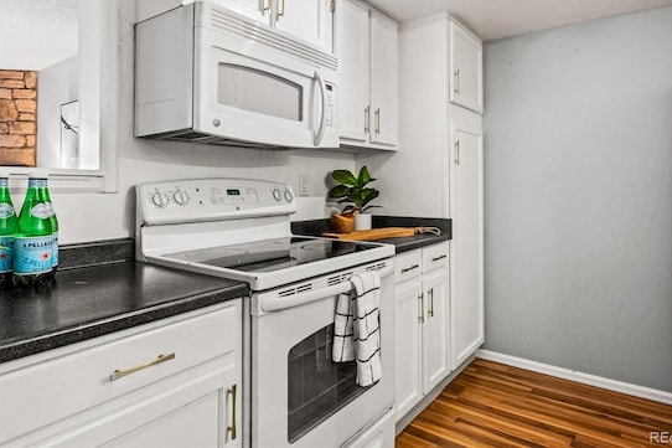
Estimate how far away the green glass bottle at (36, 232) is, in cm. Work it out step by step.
Edge pixels: (34, 178), (33, 286)
True size ≈ 28.5 cm
Size in the image = √((34 − 33)² + (286 − 178)²) = 108 px
Focal length ≈ 450 px
Distance from the camera = focal length × true size / size in the image = 450 × 28.5 / 108 = 118.8 cm
